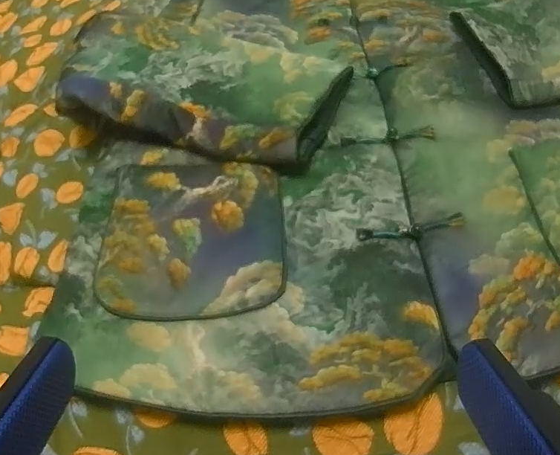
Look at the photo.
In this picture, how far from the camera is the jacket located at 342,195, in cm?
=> Around 36 centimetres
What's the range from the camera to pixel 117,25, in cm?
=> Around 46 centimetres
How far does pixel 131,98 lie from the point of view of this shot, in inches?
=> Around 15 inches
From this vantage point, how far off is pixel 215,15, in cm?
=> Around 51 centimetres
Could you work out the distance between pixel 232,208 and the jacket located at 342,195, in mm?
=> Around 88 millimetres
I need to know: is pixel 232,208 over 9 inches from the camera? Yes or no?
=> Yes
